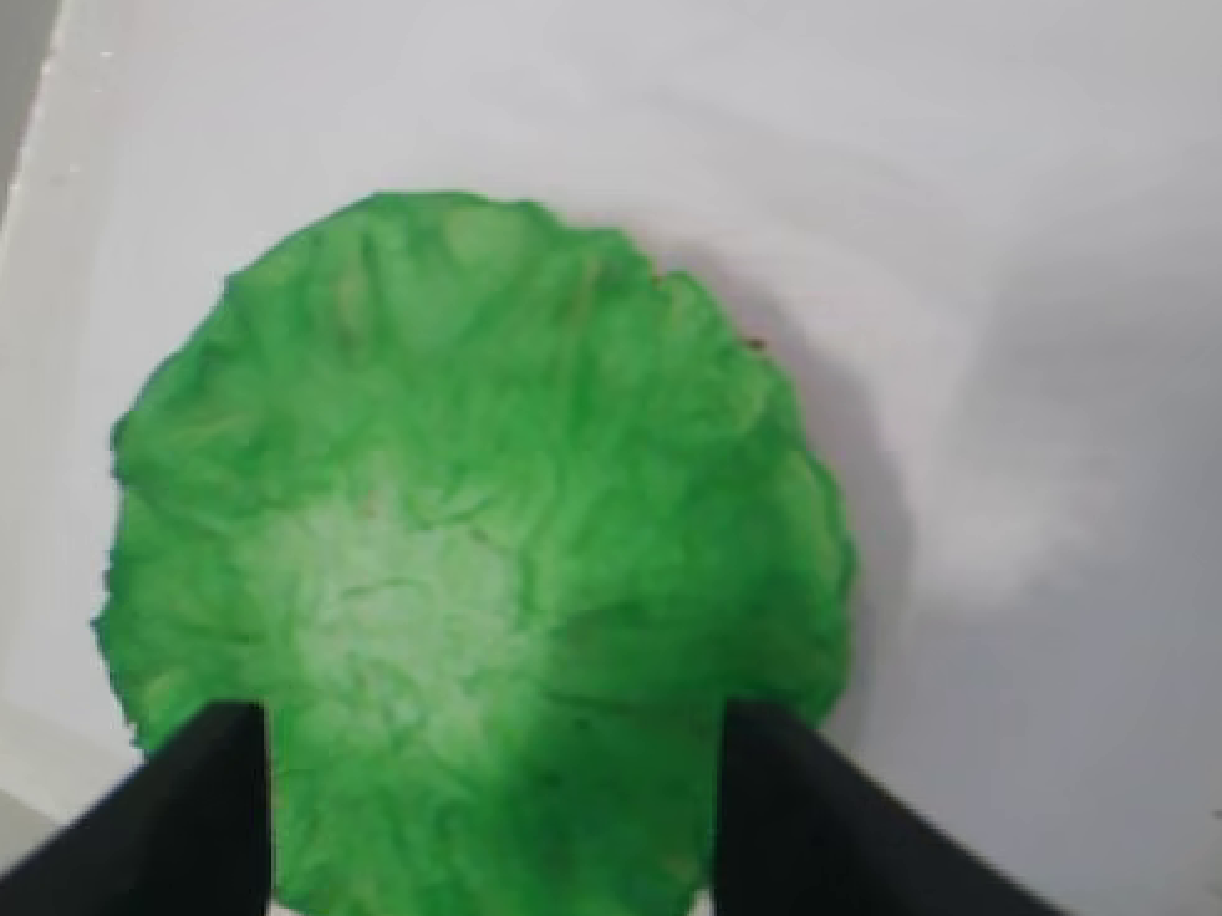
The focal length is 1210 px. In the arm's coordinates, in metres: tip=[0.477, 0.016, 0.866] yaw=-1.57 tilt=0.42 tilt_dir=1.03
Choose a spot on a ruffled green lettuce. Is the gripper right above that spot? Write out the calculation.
Ruffled green lettuce: at (479, 501)
Where the gripper would land: (634, 639)
Error right in the picture: about -0.025 m
Error up in the picture: about 0.019 m
Picture right, in the arm's axes = (cos(yaw), sin(yaw)) = (cos(-1.57), sin(-1.57)) = (0.001, -1.000)
Picture up, in the arm's axes = (-sin(yaw), cos(yaw)) = (1.000, 0.001)
Move = error right * picture right + error up * picture up = -0.025 * (0.001, -1.000) + 0.019 * (1.000, 0.001) = (0.019, 0.025) m
Target = tip + move = (0.477, 0.016) + (0.019, 0.025) = (0.496, 0.041) m
Distance to move = sqrt(0.019^2 + 0.025^2) = 0.031 m
Lined up (within 0.02 m)? 0.031 >= 0.02, so no
